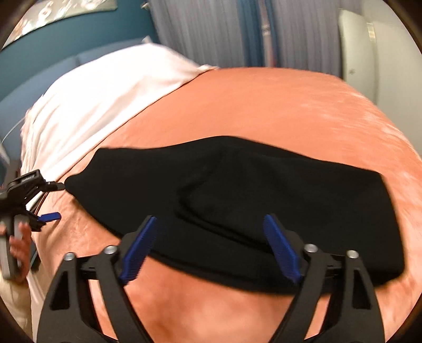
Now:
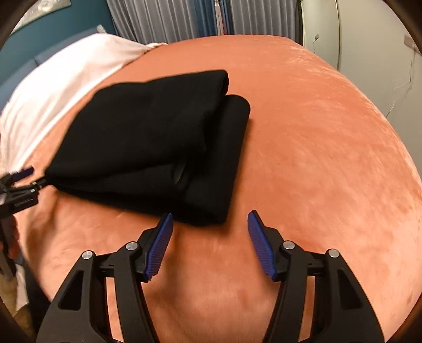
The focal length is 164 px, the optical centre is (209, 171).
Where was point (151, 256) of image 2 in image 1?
on the gripper
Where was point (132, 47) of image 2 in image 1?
[187, 66]
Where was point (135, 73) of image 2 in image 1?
[205, 97]
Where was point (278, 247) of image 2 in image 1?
on the gripper
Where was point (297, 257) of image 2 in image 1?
on the gripper
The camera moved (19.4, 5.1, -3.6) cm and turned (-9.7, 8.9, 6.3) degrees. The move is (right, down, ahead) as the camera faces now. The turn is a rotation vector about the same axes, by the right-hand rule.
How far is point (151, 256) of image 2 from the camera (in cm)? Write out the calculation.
Match in image 1: it moves with the camera, so can't triangulate
Depth ≈ 7.0 cm
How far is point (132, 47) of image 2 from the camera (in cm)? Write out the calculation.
Match in image 1: (187, 66)
Lens distortion: too large to triangulate
Depth ≈ 88.3 cm
